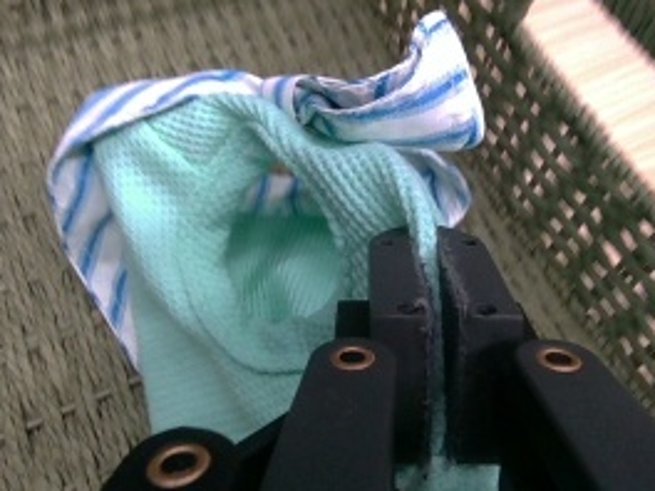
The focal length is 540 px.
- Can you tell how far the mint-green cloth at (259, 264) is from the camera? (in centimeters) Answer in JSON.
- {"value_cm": 15.7}
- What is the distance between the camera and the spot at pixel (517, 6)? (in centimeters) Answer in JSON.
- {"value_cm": 17.4}
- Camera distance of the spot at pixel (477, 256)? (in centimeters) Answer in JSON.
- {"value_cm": 9.7}
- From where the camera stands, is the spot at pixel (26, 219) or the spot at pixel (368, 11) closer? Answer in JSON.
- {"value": "spot at pixel (26, 219)"}
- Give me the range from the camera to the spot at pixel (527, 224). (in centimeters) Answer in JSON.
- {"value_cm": 21.7}
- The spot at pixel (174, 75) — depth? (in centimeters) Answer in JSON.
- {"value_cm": 24.6}
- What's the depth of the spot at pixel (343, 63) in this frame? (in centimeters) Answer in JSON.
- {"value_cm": 25.6}
